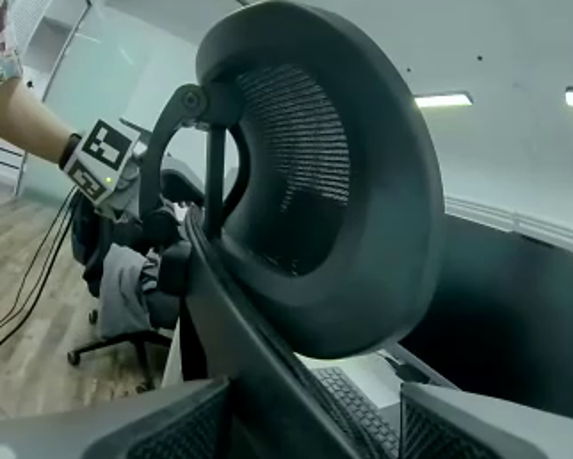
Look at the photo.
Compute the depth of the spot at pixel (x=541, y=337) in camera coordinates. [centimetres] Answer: 32.1
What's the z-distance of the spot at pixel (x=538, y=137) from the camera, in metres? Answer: 2.382
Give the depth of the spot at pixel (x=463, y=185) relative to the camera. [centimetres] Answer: 321.5
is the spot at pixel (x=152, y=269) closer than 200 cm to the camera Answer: yes
